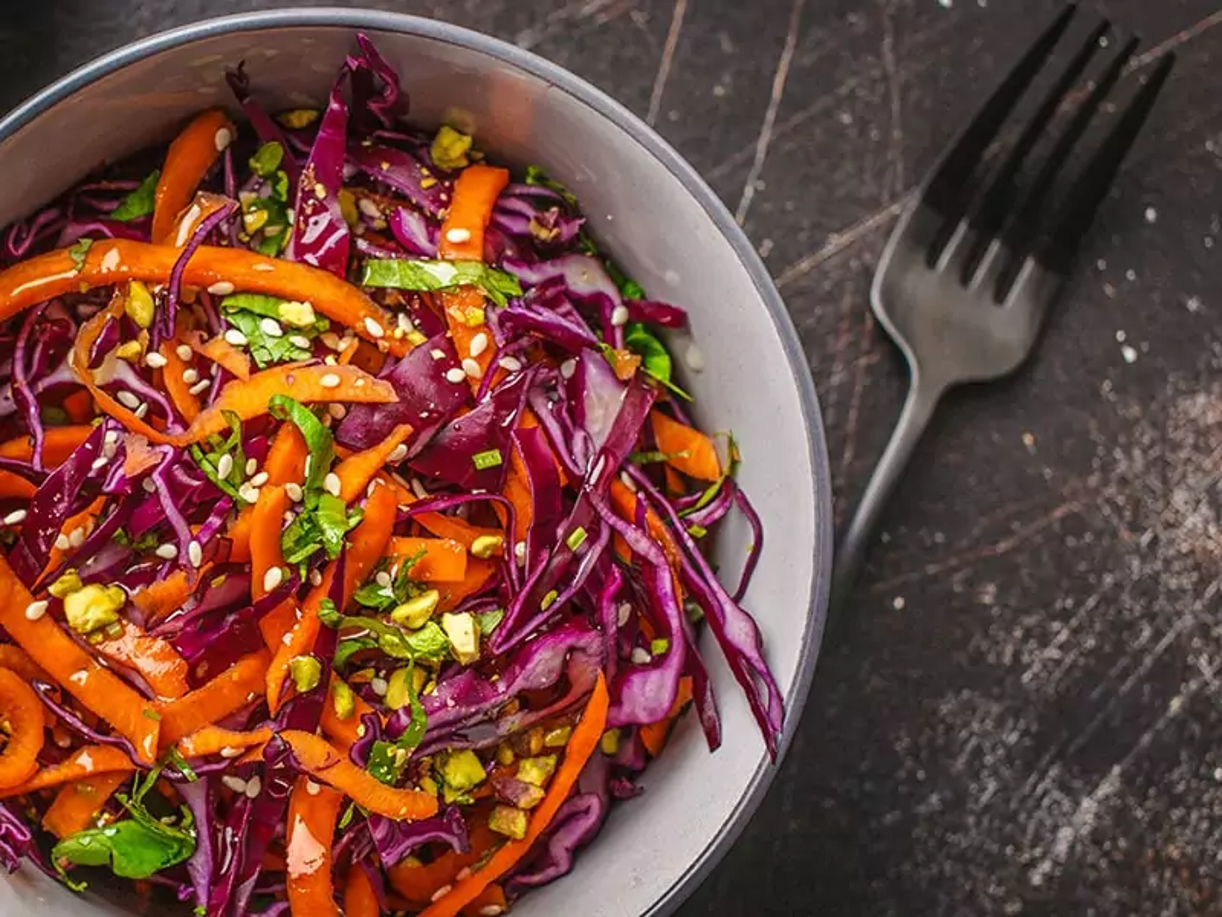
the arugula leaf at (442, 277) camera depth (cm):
28
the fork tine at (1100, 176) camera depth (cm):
33
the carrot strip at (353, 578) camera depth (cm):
28
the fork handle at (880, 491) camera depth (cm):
33
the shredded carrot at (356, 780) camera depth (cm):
27
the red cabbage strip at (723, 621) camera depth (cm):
29
